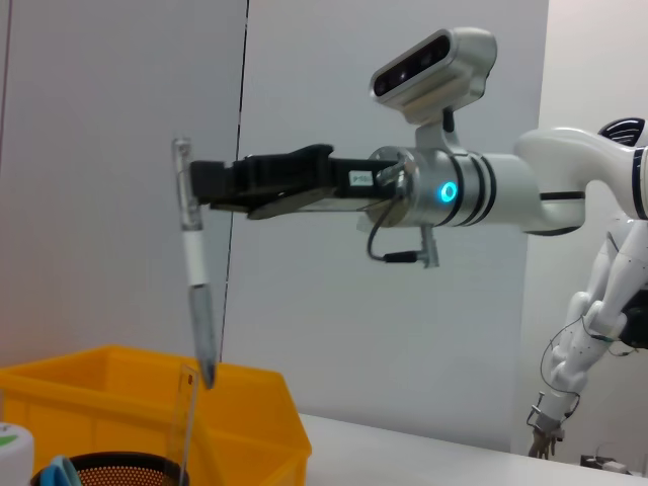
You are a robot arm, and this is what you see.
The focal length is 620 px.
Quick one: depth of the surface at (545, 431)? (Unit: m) About 1.930 metres from the camera.
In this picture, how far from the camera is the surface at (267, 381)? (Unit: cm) 53.6 centimetres.
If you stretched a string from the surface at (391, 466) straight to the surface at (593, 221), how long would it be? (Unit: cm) It comes to 194.0 centimetres.
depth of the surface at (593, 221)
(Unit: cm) Estimated at 232.8 centimetres.
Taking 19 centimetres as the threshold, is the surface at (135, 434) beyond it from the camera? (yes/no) yes
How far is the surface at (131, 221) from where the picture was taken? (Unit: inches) It's 25.9 inches away.
